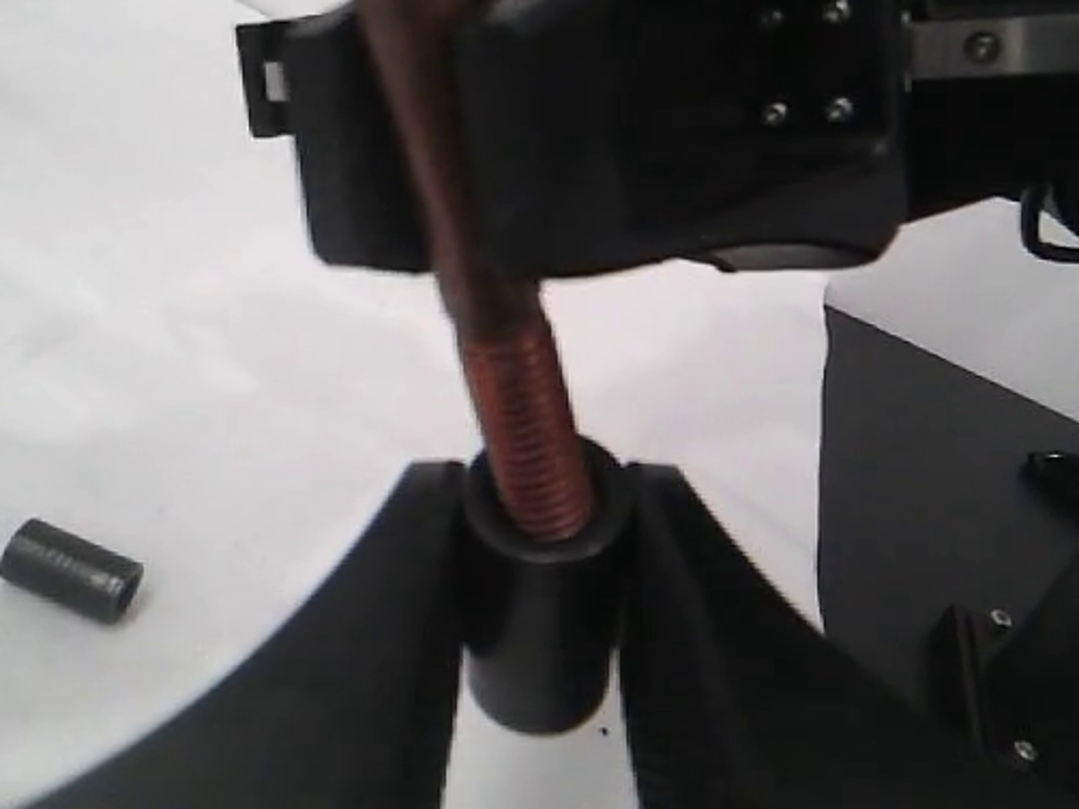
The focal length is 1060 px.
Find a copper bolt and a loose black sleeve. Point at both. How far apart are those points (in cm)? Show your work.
Copper bolt: at (423, 149), depth ~ 8.9 cm
Loose black sleeve: at (69, 571), depth ~ 28.6 cm
Offset across the image ~ 14.9 cm
Depth offset = 28.6 - 8.9 = 19.7 cm
Total distance = sqrt(offset across the image**2 + depth offset**2) = sqrt(14.9**2 + 19.7**2) = 24.7 cm
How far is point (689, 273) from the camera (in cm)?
62.9
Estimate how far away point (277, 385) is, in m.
0.406
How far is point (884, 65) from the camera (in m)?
0.109
